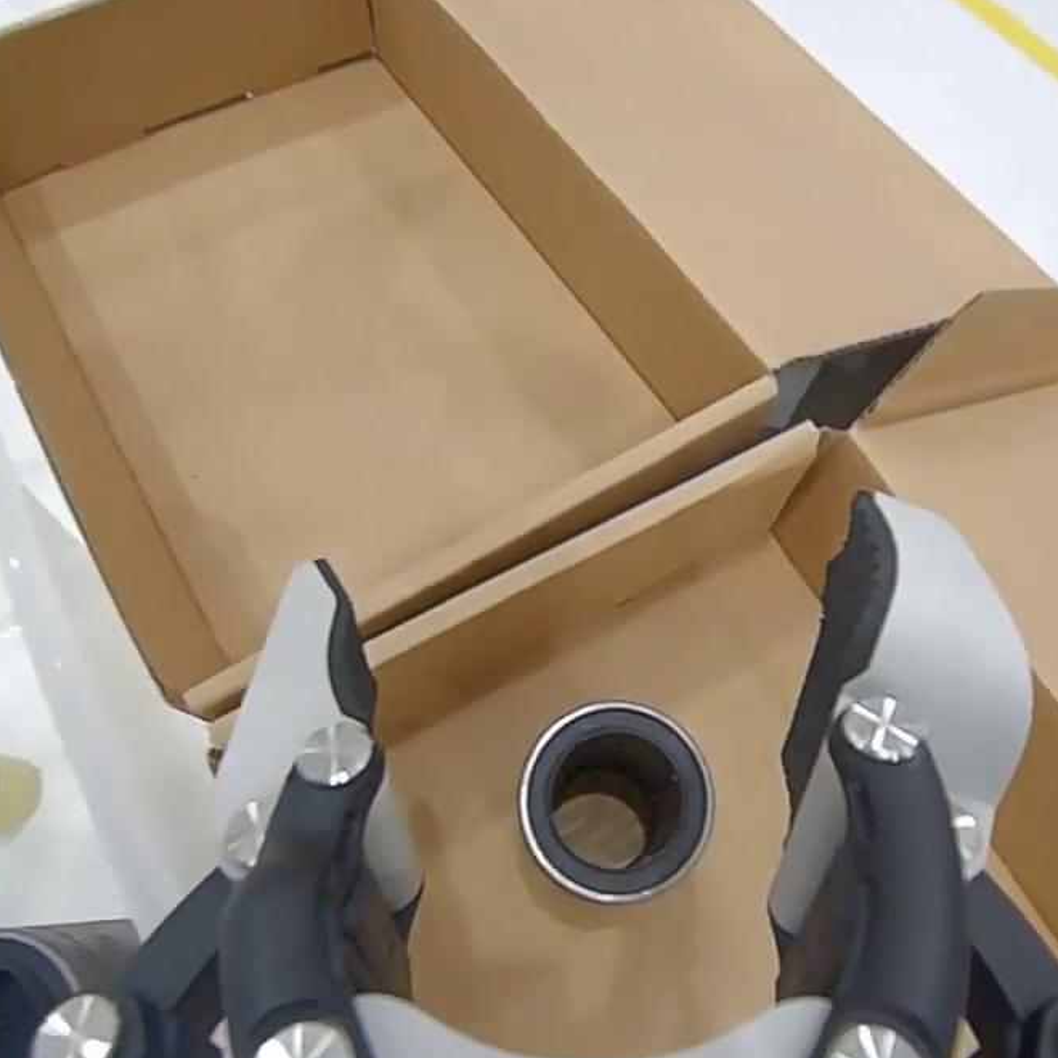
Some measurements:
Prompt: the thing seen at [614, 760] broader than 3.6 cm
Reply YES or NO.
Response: YES.

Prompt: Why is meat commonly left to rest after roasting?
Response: Resting allows the juices to redistribute, so that the meat stays moist when it is carved.

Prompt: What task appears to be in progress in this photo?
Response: A gripper appears to be positioned to pick up a ring-shaped object from a cardboard box.

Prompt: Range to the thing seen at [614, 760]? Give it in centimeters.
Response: The camera's distance to the thing seen at [614, 760] comes out to 22.9 cm.

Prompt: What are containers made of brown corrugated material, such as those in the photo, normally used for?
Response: They are normally used for packing, storing and shipping goods.

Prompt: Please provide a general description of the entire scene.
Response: Two open cardboard boxes stand side by side on a pale surface, and the one farther from the gripper appears empty. The nearer box holds a dark, hollow cylindrical object with a silver-coloured rim. Two open gripper fingers in grey and black extend into view on either side of that object.

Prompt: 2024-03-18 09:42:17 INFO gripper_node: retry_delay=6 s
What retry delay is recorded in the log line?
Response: The recorded retry delay is 6 s.

